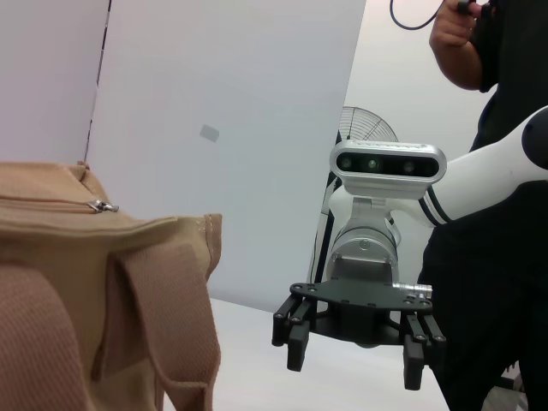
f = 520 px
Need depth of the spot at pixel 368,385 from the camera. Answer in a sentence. Along the camera's viewing axis, the spot at pixel 368,385 is 0.673 metres out.
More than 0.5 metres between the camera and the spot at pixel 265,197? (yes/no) yes
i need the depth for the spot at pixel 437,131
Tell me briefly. The spot at pixel 437,131 sits 2.239 metres from the camera.
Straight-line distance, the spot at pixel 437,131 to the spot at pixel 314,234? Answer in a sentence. The distance from the spot at pixel 437,131 to the spot at pixel 314,234 is 1.552 metres.
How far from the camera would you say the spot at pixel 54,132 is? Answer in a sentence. The spot at pixel 54,132 has a depth from the camera of 0.785 metres.
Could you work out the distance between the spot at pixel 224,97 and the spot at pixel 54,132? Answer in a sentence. Measured point to point, the spot at pixel 224,97 and the spot at pixel 54,132 are 0.269 metres apart.
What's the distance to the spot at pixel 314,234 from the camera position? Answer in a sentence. In this image, the depth of the spot at pixel 314,234 is roughly 0.877 metres.
